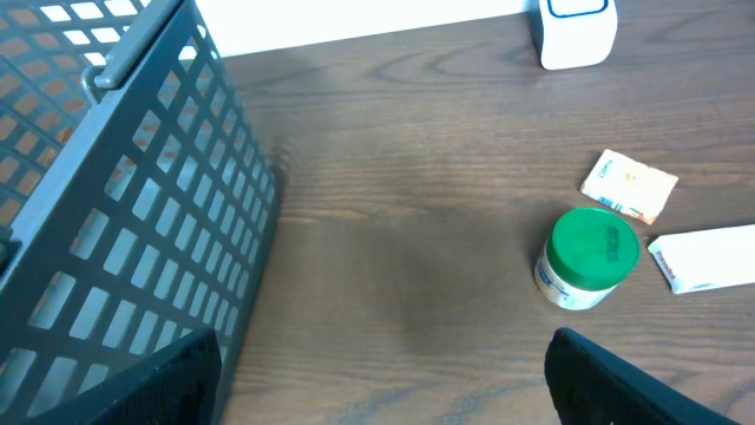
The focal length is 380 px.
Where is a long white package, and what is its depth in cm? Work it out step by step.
Position in the image: (703, 259)
Endpoints: (701, 232), (708, 288)
Apparent size = √((708 − 701)² + (288 − 232)²) = 56 px
True size ≈ 5.3 cm
Distance from the camera = focal length × true size ÷ apparent size = 380 × 5.3 ÷ 56 = 36.0 cm
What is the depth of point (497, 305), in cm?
37.8
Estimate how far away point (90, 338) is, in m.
0.202
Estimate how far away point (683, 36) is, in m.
0.510
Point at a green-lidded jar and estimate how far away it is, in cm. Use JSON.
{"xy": [588, 259], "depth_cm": 30.3}
